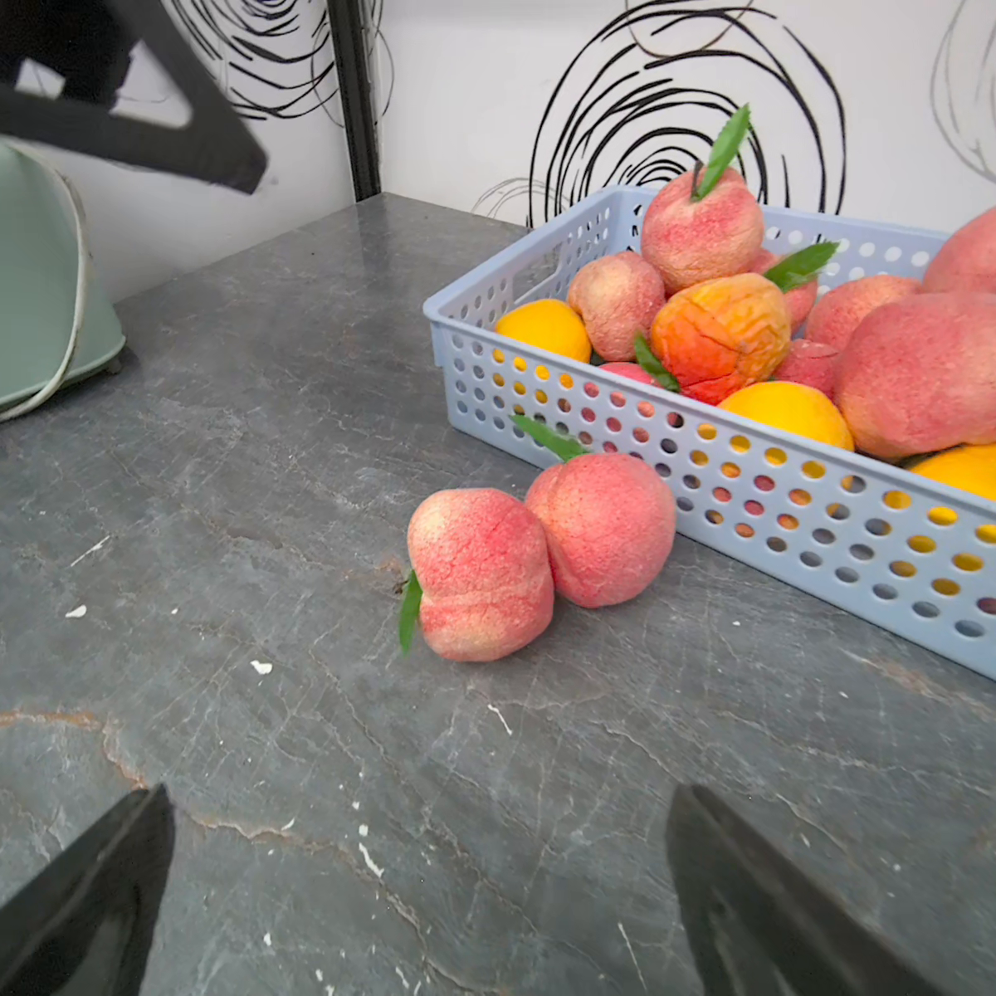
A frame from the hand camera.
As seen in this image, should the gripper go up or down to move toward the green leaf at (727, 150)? up
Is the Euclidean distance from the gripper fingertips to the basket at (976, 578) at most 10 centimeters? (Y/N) N
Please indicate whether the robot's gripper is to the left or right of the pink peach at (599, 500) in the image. left
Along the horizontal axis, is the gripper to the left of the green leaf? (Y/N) Y
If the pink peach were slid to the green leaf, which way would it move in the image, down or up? up
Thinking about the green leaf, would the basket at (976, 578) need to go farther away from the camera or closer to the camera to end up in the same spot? farther
